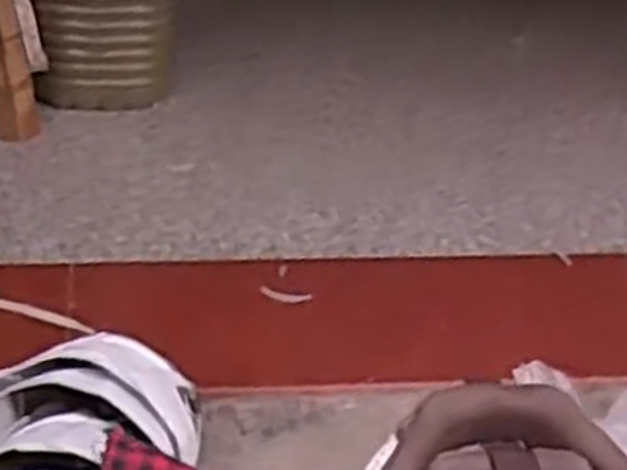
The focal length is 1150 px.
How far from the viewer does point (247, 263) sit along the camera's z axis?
1.186 m

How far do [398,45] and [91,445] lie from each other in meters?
0.986

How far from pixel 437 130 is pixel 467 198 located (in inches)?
6.77

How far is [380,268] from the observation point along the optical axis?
119.1 centimetres

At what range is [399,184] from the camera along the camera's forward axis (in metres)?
1.360

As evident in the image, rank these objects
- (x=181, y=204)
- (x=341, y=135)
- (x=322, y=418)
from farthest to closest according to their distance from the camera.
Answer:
(x=341, y=135) → (x=181, y=204) → (x=322, y=418)

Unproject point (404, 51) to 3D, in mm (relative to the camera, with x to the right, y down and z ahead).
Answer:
(129, -264, 1658)

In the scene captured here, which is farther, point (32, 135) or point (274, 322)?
point (32, 135)

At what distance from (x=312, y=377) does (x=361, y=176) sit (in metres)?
0.389

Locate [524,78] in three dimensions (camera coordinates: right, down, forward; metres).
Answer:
(0.288, -0.216, 1.602)

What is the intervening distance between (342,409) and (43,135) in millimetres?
589

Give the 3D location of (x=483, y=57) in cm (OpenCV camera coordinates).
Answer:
(23.8, -25.1, 164.0)

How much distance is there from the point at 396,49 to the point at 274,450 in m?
0.825

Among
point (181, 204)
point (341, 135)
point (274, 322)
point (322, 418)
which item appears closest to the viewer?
point (322, 418)

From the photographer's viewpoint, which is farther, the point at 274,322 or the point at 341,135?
the point at 341,135

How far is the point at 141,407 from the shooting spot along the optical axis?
859 millimetres

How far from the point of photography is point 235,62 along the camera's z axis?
162.6 cm

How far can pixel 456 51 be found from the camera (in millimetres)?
1653

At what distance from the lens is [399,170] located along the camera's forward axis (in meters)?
1.389

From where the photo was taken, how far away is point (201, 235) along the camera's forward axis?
4.016 feet

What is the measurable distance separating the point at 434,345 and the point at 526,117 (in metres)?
0.535

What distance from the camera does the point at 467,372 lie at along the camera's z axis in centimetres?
105.5

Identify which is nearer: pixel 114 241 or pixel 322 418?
pixel 322 418
